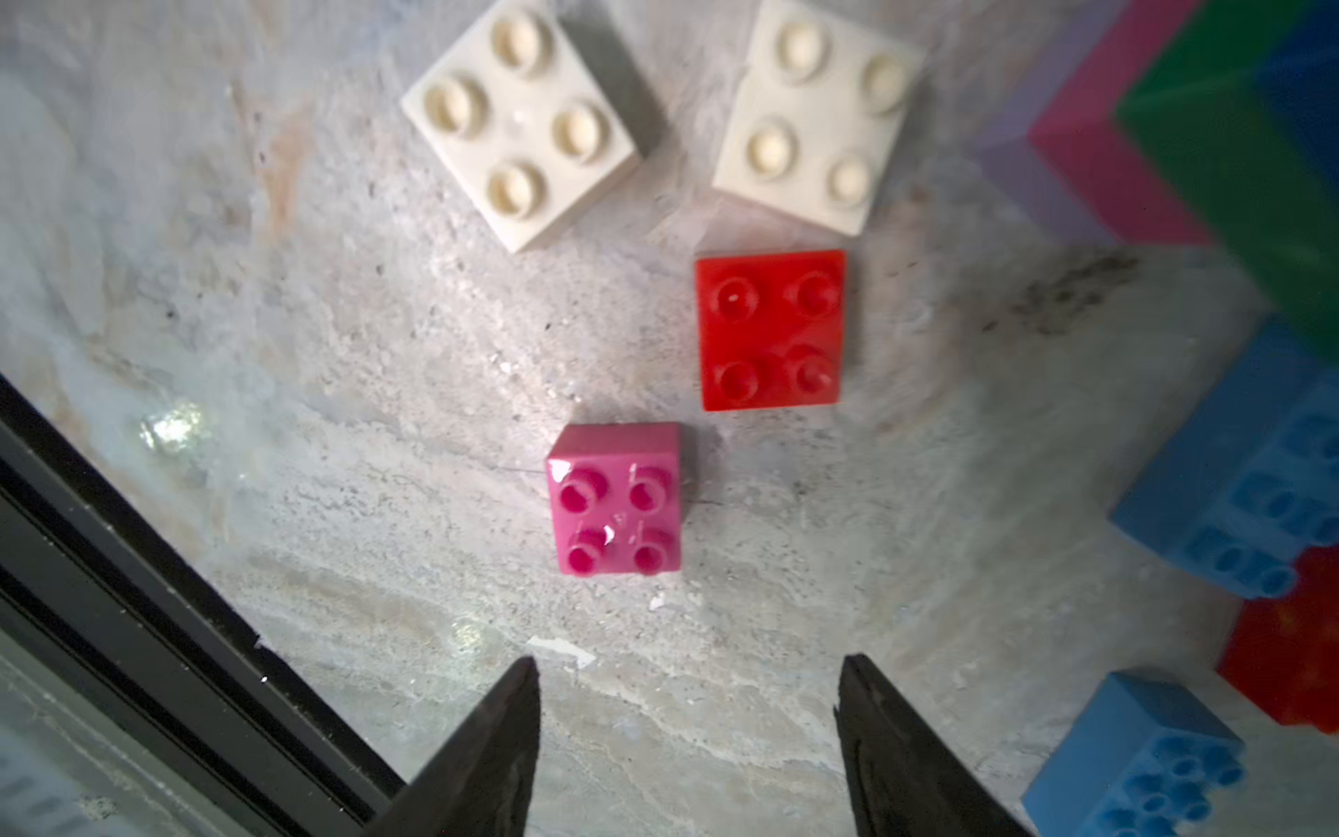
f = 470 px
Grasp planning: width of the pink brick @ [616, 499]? 3.1 cm
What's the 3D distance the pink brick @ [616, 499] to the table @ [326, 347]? 8.3 cm
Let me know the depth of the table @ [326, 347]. 11.9 cm
